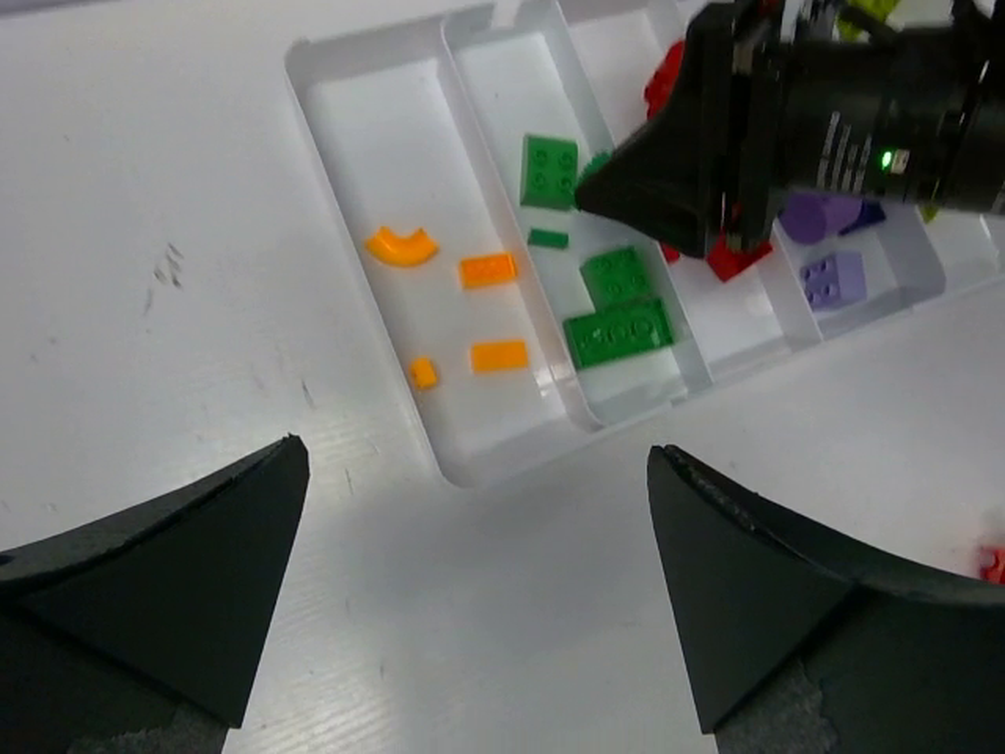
Is the green brick at x=550, y=161 too wide to fit in a gripper that opens to 20 millimeters?
[A] No [B] Yes
B
in the picture, is the white tray at x=420, y=110 down or up relative to the curved orange lego at x=402, y=252?
[A] down [B] up
B
Going from the green brick at x=550, y=161 to the curved orange lego at x=402, y=252, what are the camera-frame left/right, up/down and forward/back distances?
[A] right: 88 millimeters; down: 59 millimeters; back: 12 millimeters [B] left: 88 millimeters; down: 59 millimeters; back: 12 millimeters [C] left: 88 millimeters; up: 59 millimeters; back: 12 millimeters [D] right: 88 millimeters; up: 59 millimeters; back: 12 millimeters
B
